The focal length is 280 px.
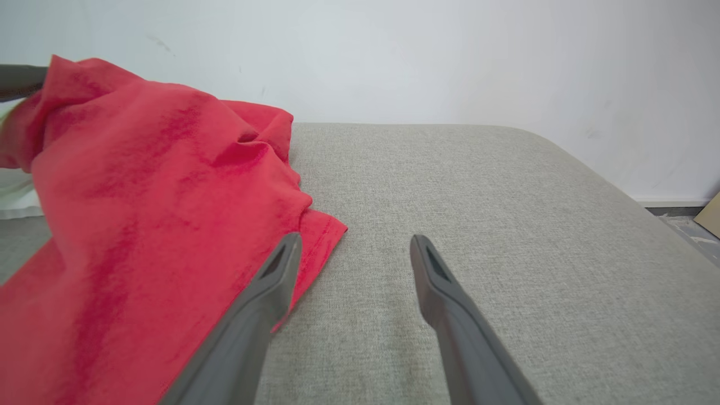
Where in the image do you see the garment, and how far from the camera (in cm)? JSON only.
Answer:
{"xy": [140, 186], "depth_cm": 15.4}

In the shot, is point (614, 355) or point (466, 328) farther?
point (614, 355)

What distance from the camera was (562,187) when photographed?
263mm

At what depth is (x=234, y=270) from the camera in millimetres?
141

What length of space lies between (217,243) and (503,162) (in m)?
0.28

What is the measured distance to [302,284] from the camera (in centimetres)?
14.9

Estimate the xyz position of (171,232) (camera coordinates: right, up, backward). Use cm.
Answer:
(-10.5, -0.4, -15.1)

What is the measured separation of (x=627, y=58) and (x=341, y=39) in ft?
1.80

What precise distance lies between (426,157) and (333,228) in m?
0.15

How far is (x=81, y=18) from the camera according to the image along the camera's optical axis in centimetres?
41.9

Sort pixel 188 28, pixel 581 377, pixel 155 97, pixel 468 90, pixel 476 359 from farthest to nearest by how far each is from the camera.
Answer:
pixel 468 90 → pixel 188 28 → pixel 155 97 → pixel 581 377 → pixel 476 359

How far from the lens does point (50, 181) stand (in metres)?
0.13

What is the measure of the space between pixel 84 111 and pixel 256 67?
1.291 ft

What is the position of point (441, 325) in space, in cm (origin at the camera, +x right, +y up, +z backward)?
(2.3, -2.8, -7.7)

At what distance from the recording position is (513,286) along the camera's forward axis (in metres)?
0.17

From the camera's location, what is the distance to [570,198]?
0.813ft

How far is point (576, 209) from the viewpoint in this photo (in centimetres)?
23.4

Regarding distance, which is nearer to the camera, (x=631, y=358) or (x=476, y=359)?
(x=476, y=359)
